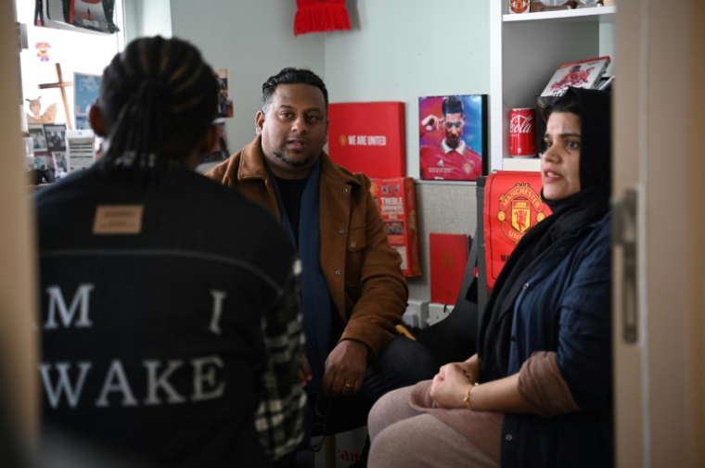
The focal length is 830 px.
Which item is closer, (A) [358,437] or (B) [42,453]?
(B) [42,453]

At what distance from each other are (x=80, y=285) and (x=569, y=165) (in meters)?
1.11

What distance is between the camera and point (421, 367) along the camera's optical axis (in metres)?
2.34

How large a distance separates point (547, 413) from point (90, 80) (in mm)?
2106

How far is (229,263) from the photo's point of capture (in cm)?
112

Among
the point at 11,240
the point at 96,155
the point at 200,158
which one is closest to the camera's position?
the point at 11,240

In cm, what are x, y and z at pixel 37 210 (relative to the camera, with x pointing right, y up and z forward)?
(-43, 3, 113)

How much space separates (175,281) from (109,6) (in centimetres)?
222

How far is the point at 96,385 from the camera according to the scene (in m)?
1.08

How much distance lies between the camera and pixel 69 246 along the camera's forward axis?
43.1 inches

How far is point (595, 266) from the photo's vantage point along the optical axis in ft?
5.21

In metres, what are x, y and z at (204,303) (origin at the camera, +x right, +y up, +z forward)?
(-0.20, -0.09, 1.10)

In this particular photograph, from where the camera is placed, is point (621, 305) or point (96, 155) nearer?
point (621, 305)

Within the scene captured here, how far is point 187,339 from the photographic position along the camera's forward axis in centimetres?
109

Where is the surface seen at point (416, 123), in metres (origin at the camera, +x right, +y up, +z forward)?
(0.26, 0.45, 3.41)

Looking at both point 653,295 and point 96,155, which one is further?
point 96,155

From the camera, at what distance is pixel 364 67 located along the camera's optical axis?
11.5 ft

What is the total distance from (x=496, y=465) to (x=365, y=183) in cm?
107

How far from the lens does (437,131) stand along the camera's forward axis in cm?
331

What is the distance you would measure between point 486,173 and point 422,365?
1142mm

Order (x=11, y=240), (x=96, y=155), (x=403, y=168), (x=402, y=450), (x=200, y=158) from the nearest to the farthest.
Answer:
(x=11, y=240), (x=200, y=158), (x=402, y=450), (x=96, y=155), (x=403, y=168)

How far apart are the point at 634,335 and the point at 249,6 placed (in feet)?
8.49

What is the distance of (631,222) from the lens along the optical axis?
3.38 ft
